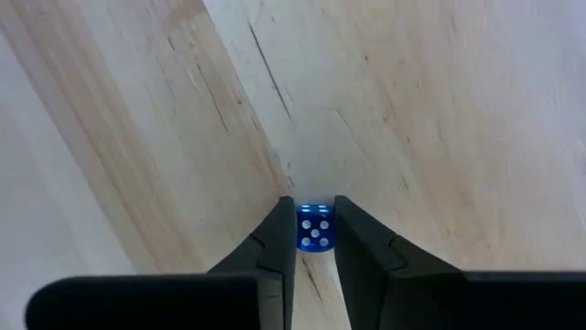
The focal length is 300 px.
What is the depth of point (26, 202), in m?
0.120
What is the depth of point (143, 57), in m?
0.111
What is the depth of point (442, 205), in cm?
10.8
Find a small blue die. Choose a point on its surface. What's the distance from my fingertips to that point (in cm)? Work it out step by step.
Where the fingertips would meet: at (320, 214), depth ≈ 10.9 cm
Small blue die: at (316, 221), depth ≈ 10.5 cm
Forward = object depth - fingertip depth = 10.5 - 10.9 = -0.4 cm
Right of the fingertips ≈ -0.2 cm
Down from the fingertips ≈ 0.2 cm
Distance = sqrt(forward^2 + right^2 + down^2) = sqrt((-0.4)^2 + (-0.2)^2 + 0.2^2) = 0.5 cm
